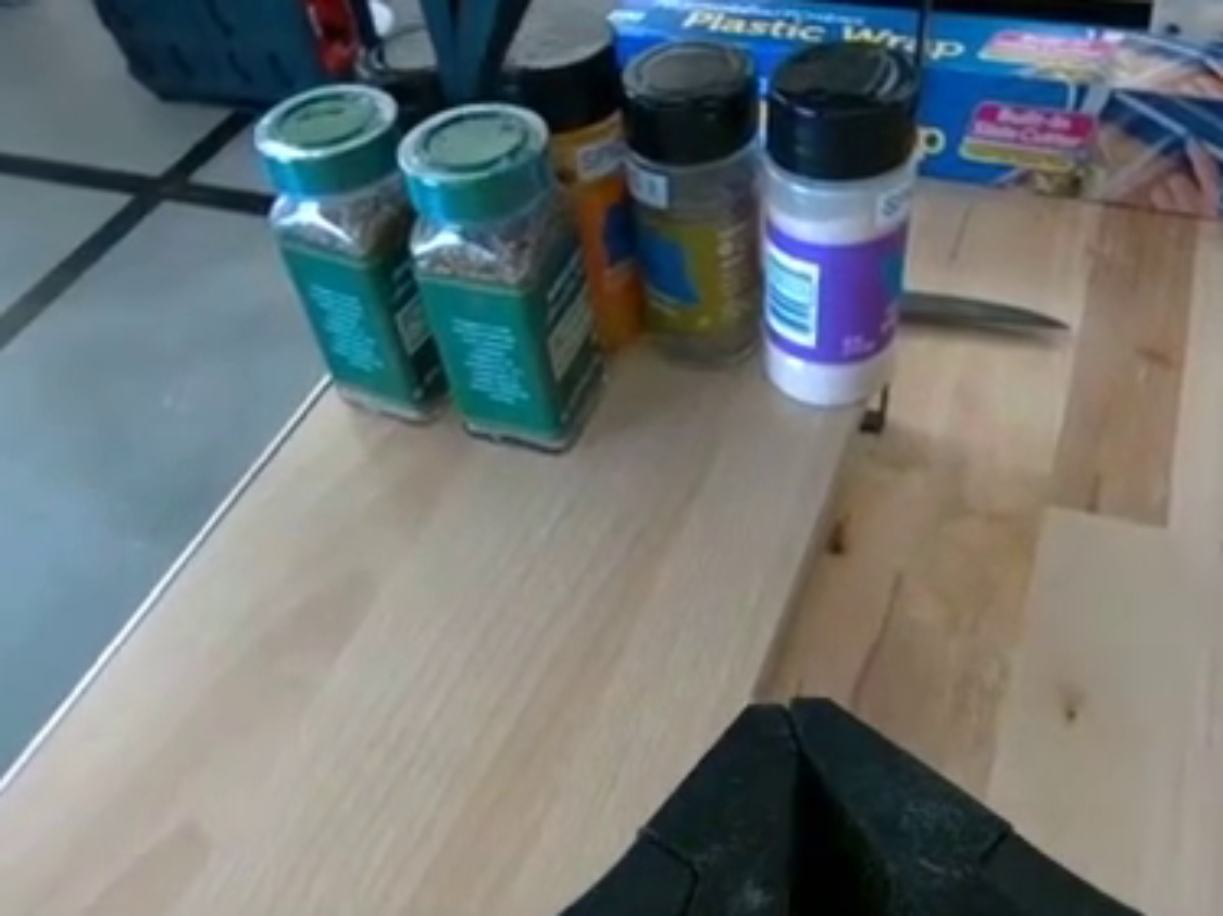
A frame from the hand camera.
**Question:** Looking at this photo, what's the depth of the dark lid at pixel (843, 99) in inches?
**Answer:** 11.6

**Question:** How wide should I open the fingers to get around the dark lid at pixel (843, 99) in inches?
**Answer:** 1.6

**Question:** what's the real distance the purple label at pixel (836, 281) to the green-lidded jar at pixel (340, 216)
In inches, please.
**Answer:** 6.1

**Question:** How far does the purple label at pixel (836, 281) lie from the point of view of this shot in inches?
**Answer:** 13.1

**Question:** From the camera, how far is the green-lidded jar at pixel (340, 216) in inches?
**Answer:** 12.6

